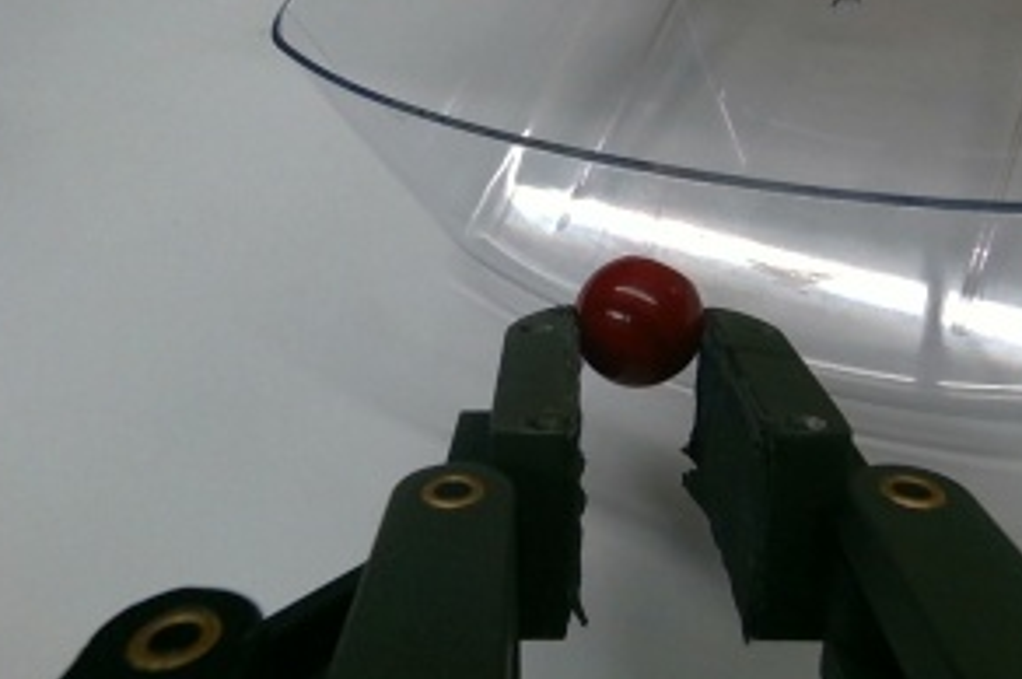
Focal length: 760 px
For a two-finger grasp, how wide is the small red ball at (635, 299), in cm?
Around 1.5 centimetres across.

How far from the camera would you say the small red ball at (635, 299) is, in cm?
9.4 centimetres or so.

